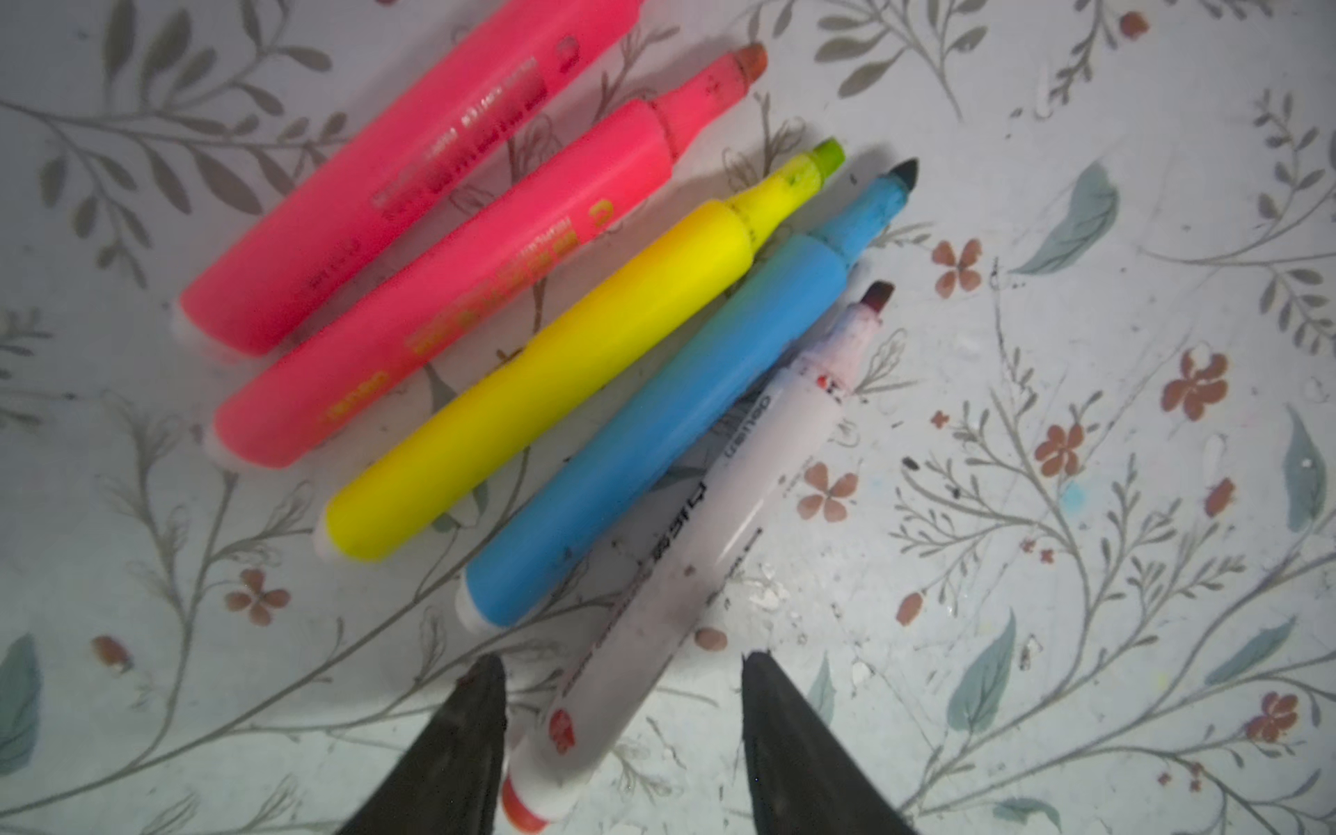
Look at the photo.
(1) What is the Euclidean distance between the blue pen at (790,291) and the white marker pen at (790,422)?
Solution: 2.4 centimetres
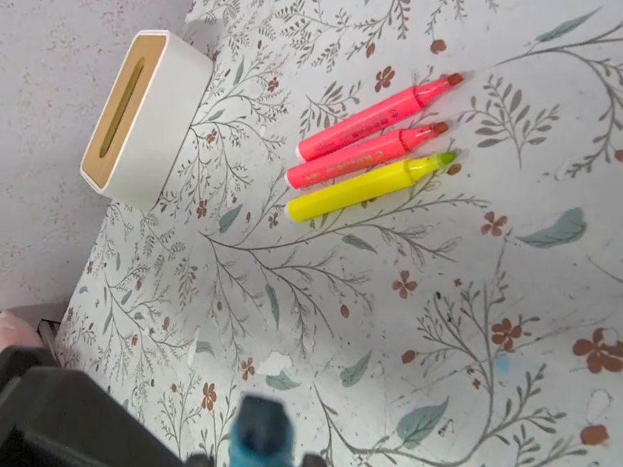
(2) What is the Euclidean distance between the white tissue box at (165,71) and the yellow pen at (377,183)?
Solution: 29.8 centimetres
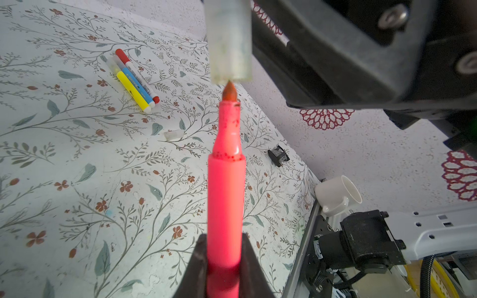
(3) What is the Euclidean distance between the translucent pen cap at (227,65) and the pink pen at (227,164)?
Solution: 3.3 centimetres
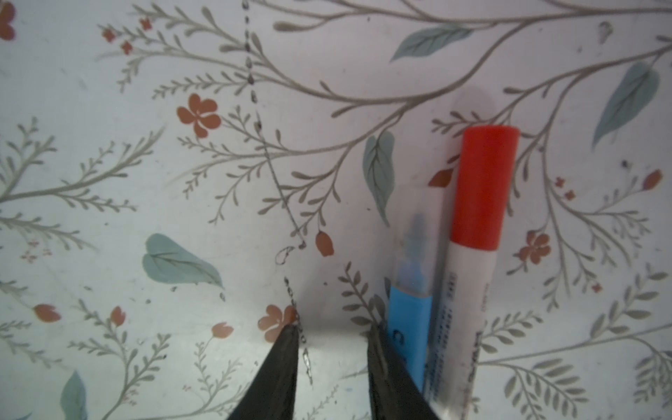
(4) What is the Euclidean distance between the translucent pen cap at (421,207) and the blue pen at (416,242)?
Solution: 1.3 centimetres
